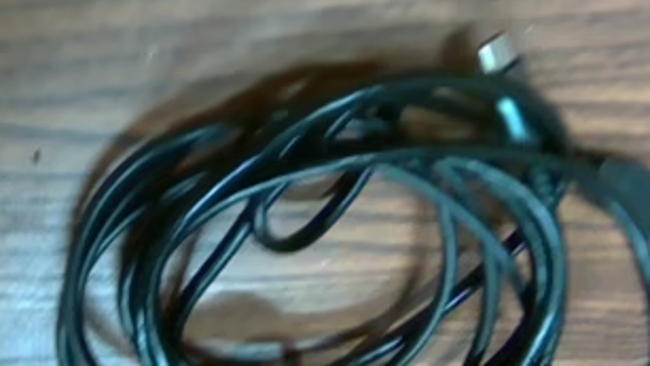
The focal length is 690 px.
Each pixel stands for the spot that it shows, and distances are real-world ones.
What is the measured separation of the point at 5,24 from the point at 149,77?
0.04m

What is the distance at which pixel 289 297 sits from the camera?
0.20 m

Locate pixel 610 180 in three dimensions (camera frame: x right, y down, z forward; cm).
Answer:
(7.2, -0.1, 19.6)

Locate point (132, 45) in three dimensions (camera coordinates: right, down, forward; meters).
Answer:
(-0.044, -0.032, 0.152)

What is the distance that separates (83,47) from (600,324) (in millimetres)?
179

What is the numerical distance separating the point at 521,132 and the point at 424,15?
35mm

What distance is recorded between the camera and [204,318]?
0.19m

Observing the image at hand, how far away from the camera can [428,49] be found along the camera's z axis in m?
0.18

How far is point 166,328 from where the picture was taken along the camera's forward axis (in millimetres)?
179

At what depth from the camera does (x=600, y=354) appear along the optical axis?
241 mm

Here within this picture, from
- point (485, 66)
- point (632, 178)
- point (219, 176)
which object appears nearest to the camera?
point (219, 176)

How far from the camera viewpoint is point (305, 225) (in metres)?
0.19

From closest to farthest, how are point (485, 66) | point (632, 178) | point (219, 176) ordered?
point (219, 176)
point (485, 66)
point (632, 178)

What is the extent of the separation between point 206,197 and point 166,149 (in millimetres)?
20

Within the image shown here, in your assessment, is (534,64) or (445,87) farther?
(534,64)

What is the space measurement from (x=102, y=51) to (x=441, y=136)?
3.39 inches

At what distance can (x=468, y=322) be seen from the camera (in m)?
0.22

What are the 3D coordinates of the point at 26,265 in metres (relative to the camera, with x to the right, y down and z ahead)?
(-0.077, 0.022, 0.168)

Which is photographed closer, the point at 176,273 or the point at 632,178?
the point at 176,273

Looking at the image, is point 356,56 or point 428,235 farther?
point 428,235

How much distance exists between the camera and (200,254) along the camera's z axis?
17.9cm

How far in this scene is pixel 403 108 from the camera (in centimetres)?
17.0

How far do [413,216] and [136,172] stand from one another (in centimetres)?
7.8
